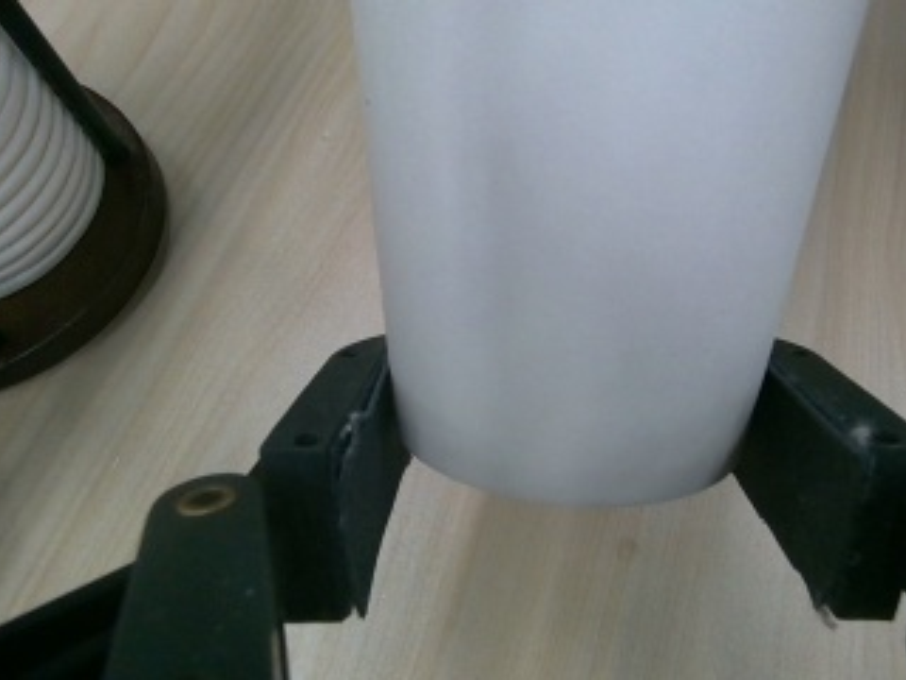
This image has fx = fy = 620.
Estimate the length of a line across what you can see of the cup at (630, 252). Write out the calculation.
Actual size ≈ 4.9 cm
Opposite edges: (377, 252), (796, 252)
Size in the image = 796 - 377 = 419 px
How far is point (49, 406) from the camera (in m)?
0.168
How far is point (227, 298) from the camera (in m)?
0.183
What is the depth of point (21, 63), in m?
0.149
